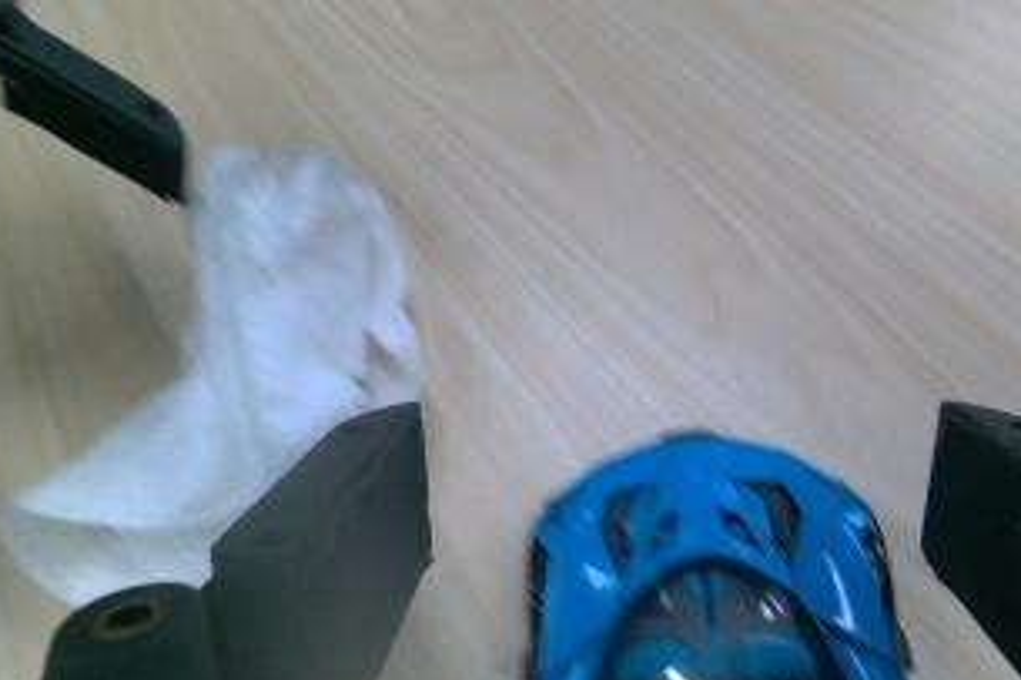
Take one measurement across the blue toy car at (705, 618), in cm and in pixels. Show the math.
Actual span ≈ 6.0 cm
Edge pixels: (533, 618), (892, 618)
Span in pixels = 892 - 533 = 359 px
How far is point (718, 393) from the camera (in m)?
0.18
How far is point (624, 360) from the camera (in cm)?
18.7
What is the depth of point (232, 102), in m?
0.26
